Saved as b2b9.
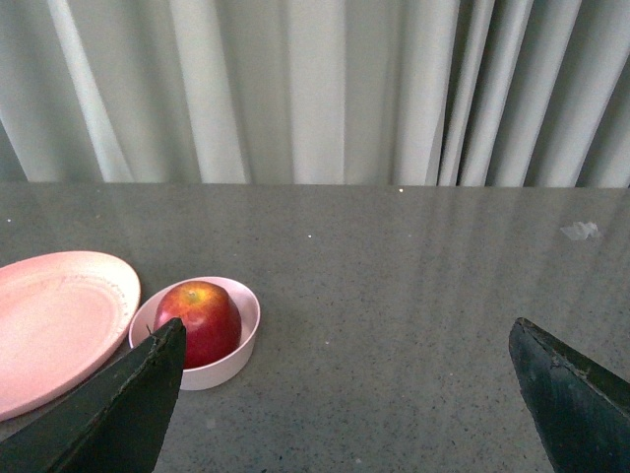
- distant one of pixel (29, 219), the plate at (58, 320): Pixel (29, 219).
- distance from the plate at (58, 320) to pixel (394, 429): 14.5 in.
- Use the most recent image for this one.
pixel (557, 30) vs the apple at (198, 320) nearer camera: The apple at (198, 320).
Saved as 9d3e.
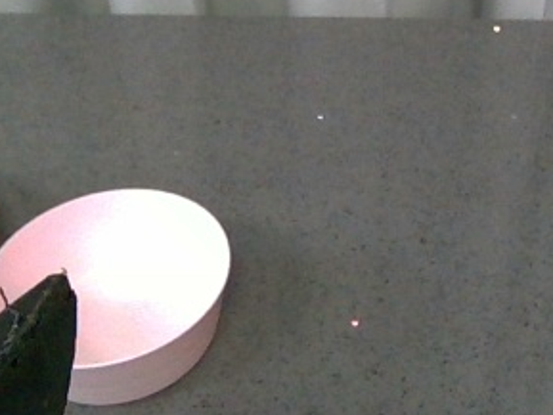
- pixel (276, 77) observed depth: 24.6 in.
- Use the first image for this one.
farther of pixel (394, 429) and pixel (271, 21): Pixel (271, 21).
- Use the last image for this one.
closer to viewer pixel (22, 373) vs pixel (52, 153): Pixel (22, 373).
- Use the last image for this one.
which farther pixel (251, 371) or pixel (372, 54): Pixel (372, 54).
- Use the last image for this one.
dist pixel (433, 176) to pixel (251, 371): 7.7 in.
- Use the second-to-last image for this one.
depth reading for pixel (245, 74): 25.1 in.
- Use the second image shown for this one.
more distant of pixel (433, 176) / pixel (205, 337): Pixel (433, 176).
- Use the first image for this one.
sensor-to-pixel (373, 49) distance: 23.2 in.
